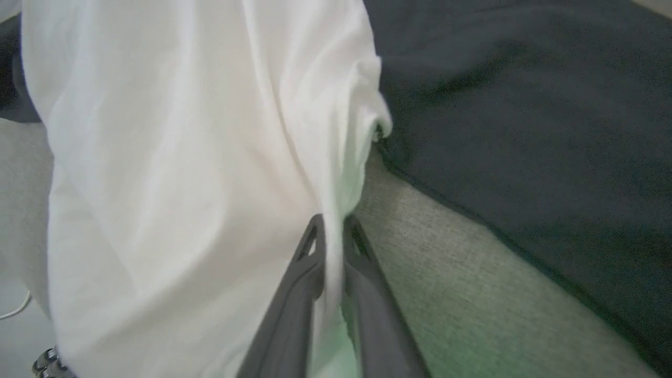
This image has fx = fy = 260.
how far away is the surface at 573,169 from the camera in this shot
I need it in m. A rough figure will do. Estimated at 0.10 m.
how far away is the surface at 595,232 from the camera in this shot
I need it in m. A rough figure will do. Estimated at 0.09 m.
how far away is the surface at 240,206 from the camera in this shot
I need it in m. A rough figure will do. Estimated at 0.12 m.
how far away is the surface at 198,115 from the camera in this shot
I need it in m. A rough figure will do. Estimated at 0.13 m.
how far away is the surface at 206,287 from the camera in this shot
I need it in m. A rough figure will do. Estimated at 0.12 m.
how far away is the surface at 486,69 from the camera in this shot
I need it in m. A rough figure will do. Estimated at 0.11 m.
